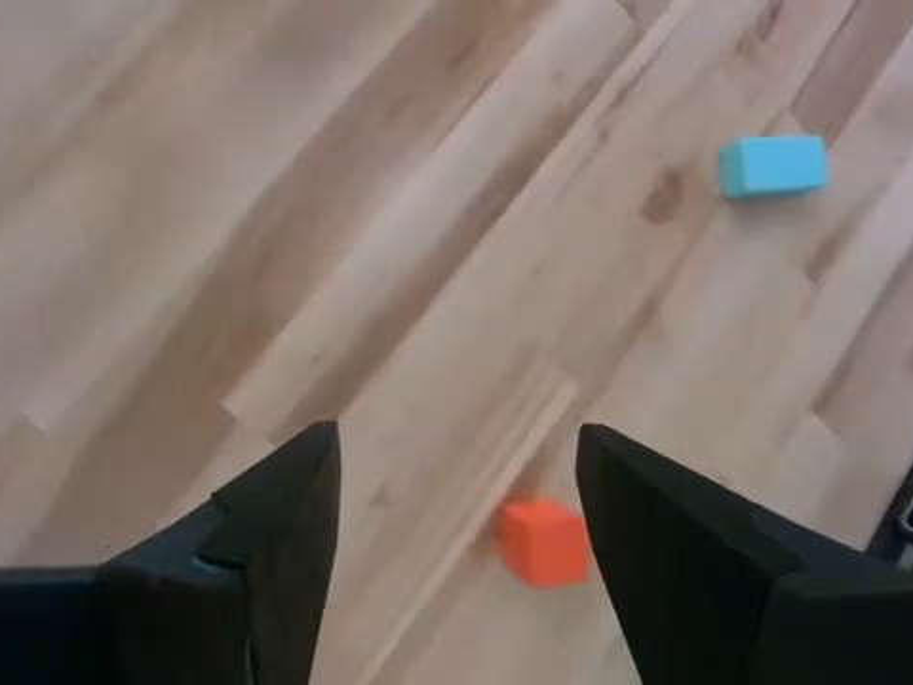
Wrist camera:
> Judging by the image, how wide do you think the light blue block @ (767,164) is (mm)? A rough figure will do. Format: JSON
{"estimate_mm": 30}
> Report the depth value at the light blue block @ (767,164). Use mm. A rough figure will do. Format: JSON
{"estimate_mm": 326}
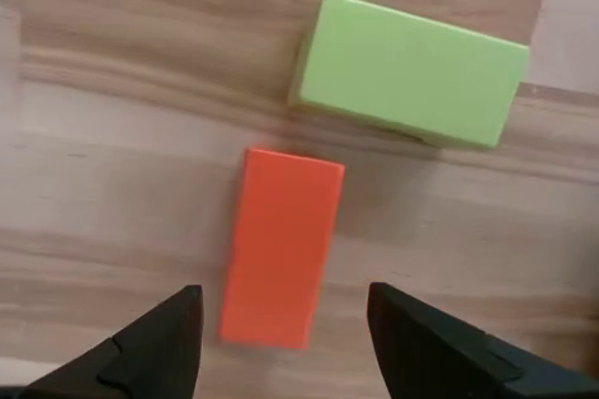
> Judging by the image, how wide do you think the red-orange block @ (292,184) is (mm)? A rough figure will do. Format: JSON
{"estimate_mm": 29}
> Report the depth value at the red-orange block @ (292,184). Use mm. A rough figure will do. Format: JSON
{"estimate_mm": 123}
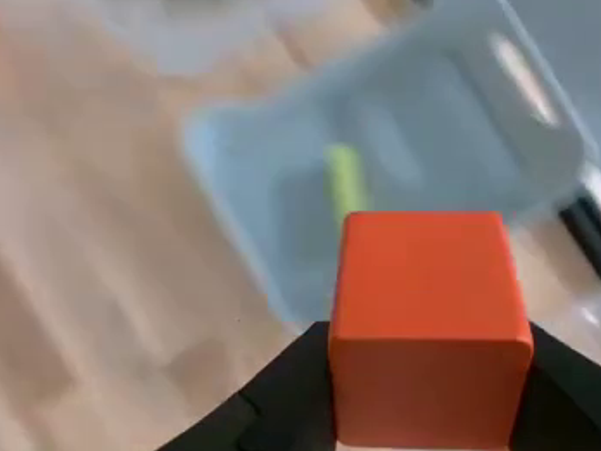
> Judging by the image, how wide do you think the red-orange cube @ (429,343) is (mm)? A rough figure will do. Format: JSON
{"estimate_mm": 30}
> Report the depth value at the red-orange cube @ (429,343). Use mm. A rough figure will do. Format: JSON
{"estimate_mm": 83}
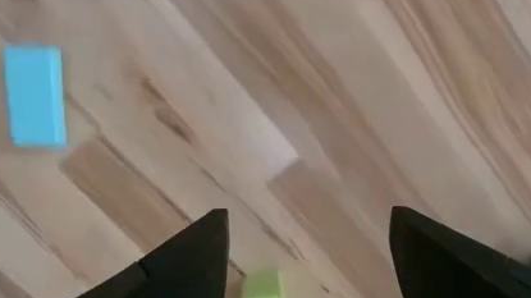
> Report the depth value at the light blue block @ (32,62). Use mm. A rough figure will do. Format: JSON
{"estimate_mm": 248}
